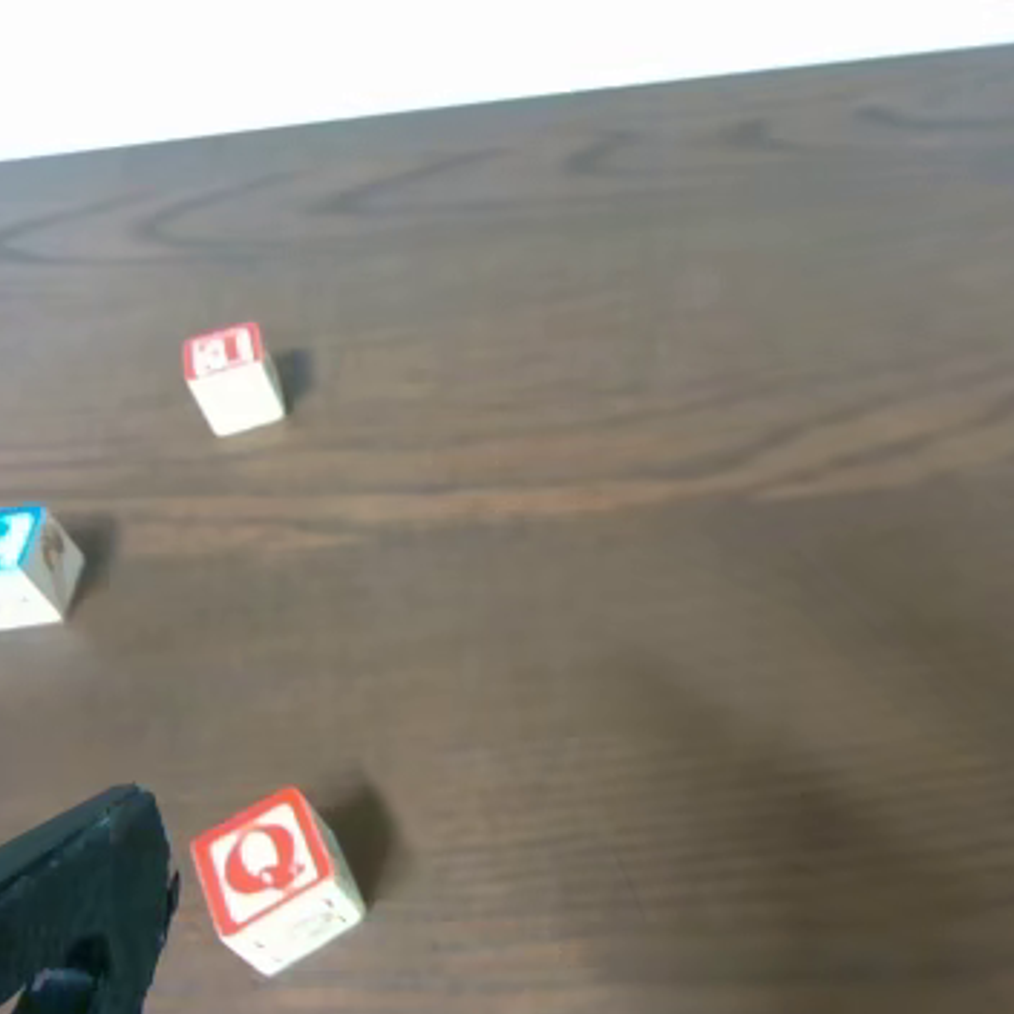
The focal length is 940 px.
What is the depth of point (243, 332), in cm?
38.5
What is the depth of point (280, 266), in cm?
47.1
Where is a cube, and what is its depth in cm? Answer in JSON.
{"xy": [275, 874], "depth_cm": 23.4}
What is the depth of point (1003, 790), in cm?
26.2
